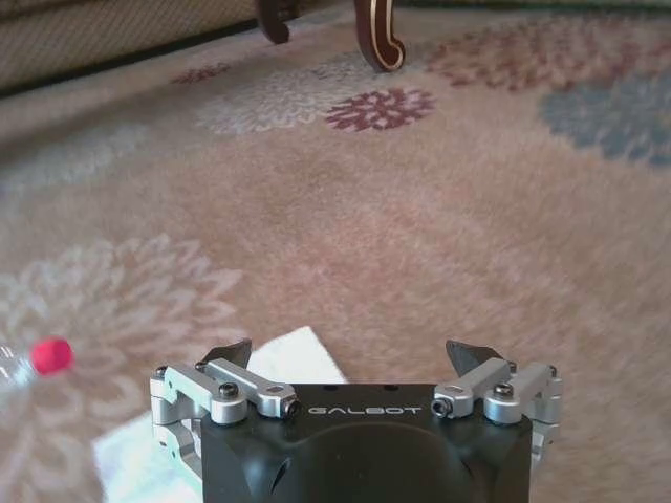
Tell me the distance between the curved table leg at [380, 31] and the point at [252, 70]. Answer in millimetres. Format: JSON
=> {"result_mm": 472}
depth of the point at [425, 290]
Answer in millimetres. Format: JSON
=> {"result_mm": 390}
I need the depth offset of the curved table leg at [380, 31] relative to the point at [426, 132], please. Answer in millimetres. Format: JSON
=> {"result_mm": 245}
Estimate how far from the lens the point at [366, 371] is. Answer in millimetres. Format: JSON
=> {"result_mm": 332}
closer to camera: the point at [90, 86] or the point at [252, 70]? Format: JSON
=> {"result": "point at [252, 70]"}
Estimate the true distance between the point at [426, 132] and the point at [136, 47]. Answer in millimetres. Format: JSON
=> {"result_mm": 1562}
